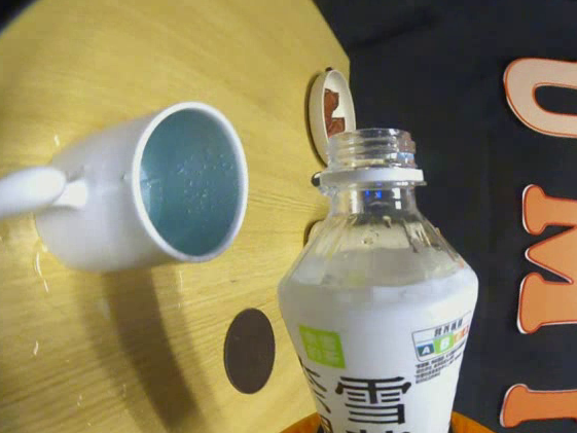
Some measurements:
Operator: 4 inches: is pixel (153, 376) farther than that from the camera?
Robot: yes
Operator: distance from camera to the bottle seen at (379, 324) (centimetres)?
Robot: 6.9
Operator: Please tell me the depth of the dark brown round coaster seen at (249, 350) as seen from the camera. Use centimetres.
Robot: 36.6
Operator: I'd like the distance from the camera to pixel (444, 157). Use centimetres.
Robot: 70.4
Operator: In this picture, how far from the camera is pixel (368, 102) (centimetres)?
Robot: 81.1
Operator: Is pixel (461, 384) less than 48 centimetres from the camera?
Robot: no
